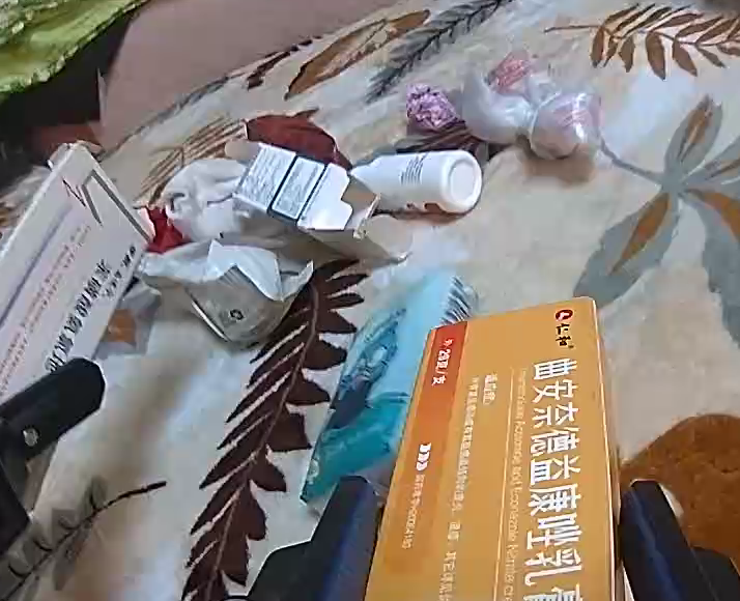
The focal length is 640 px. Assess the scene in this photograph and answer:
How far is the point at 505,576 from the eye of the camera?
9.7 centimetres

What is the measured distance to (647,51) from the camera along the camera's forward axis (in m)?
0.355

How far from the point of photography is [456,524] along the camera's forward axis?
11.0 cm

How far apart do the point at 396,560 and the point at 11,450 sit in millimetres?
109

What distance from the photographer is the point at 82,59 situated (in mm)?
676

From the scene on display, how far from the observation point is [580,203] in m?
0.272

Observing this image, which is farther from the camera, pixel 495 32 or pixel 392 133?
pixel 495 32

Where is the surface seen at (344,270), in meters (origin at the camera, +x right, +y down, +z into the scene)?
(-0.012, -0.014, 0.309)

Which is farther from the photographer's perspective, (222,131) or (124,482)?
(222,131)

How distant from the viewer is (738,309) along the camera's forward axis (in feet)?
0.637

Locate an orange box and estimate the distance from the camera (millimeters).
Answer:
[507,494], 110 millimeters

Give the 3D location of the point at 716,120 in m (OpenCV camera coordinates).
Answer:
(0.171, -0.094, 0.278)

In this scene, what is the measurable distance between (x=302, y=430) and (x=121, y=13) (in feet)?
2.098

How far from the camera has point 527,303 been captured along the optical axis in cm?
23.9

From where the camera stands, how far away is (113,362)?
0.334 metres

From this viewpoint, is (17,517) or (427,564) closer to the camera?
(427,564)

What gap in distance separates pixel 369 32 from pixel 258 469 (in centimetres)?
50.0

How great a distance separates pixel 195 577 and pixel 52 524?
0.097 meters

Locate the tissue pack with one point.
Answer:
(372, 380)
